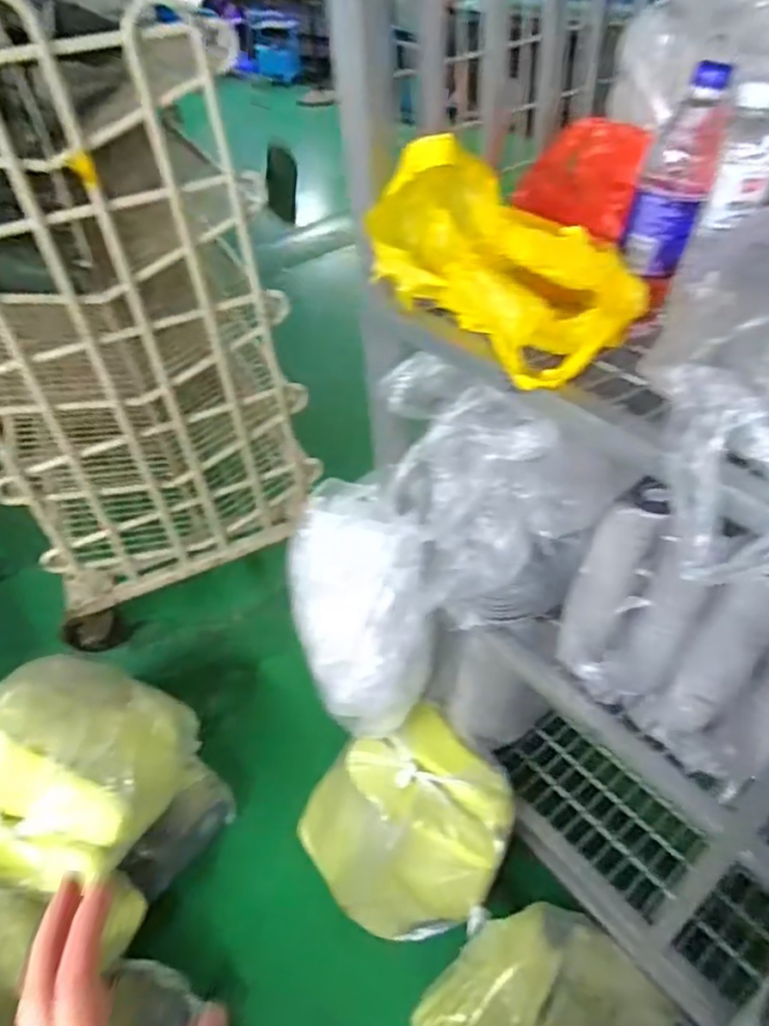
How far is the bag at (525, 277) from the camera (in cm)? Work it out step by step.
Edge pixels: (392, 175), (622, 341)
Real size ≈ 25.0 cm
Size in pixels = √((622 - 392)² + (341 - 175)²) = 284 px
Focal length ≈ 660 px
Depth = focal length · real size / size in pixels = 660 · 25.0 / 284 = 58.1 cm
